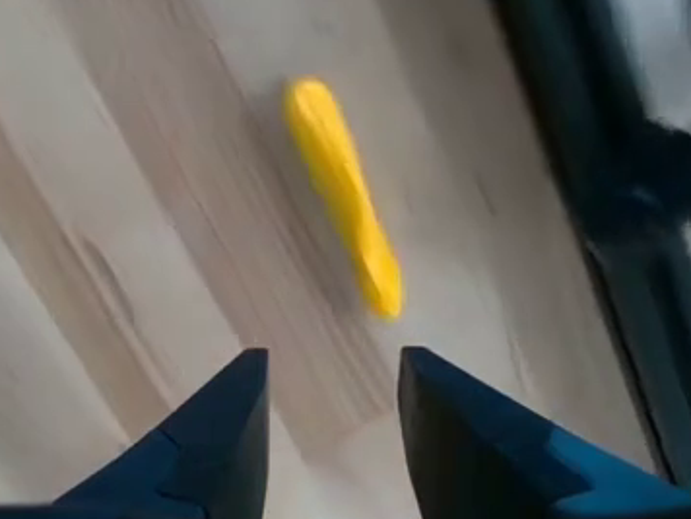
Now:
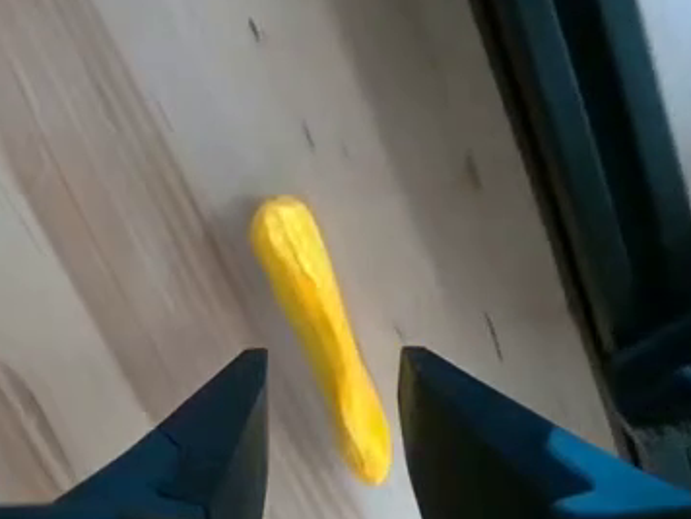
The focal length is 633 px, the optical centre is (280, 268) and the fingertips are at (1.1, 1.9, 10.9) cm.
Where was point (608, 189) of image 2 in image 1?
[576, 68]
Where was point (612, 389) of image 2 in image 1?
[582, 222]
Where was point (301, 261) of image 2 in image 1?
[325, 135]
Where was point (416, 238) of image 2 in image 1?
[417, 109]
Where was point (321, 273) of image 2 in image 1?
[342, 144]
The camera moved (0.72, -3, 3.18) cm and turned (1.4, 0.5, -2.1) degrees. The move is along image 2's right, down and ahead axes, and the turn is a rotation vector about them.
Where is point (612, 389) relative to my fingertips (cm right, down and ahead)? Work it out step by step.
Match in image 1: (582, 222)
Lens distortion: small
Without the rotation = (582, 222) rotated by (-1.4, -0.5, 2.1) degrees = (576, 249)
Shift in y = 249 − 389 = -140 px
Pixels from centre = 249 − 268 = -19 px
Depth = (focal length × move down − pixels from centre × move ahead) ÷ shift = (633 × (-3) − (-19) × 3.18) ÷ (-140) = (-1899 − (-60.42)) ÷ (-140) = -1838.58 ÷ (-140) = 13.1 cm
Right of the camera = (x − centre x) × depth ÷ focal length = (612 − 280) × 13.1 ÷ 633 = 6.9 cm
Down from the camera = (y − centre y) × depth ÷ focal length = (389 − 268) × 13.1 ÷ 633 = 2.5 cm
From the fingertips = (right, down, depth) − fingertips = (6.9, 2.5, 13.1) − (1.1, 1.9, 10.9) = (5.8, 0.6, 2.2) cm
Is that point where the fingertips would close? no
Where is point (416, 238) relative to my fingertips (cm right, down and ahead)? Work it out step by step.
Match in image 1: (417, 109)
Lens distortion: small
Without the rotation = (417, 109) rotated by (-1.4, -0.5, 2.1) degrees = (416, 131)
Shift in y = 131 − 238 = -107 px
Pixels from centre = 131 − 268 = -137 px
Depth = (focal length × move down − pixels from centre × move ahead) ÷ shift = (633 × (-3) − (-137) × 3.18) ÷ (-107) = (-1899 − (-435.66)) ÷ (-107) = -1463.34 ÷ (-107) = 13.7 cm
Right of the camera = (x − centre x) × depth ÷ focal length = (416 − 280) × 13.7 ÷ 633 = 2.9 cm
Down from the camera = (y − centre y) × depth ÷ focal length = (238 − 268) × 13.7 ÷ 633 = -0.6 cm
From the fingertips = (right, down, depth) − fingertips = (2.9, -0.6, 13.7) − (1.1, 1.9, 10.9) = (1.8, -2.5, 2.8) cm
Is that point where the fingertips would close? no
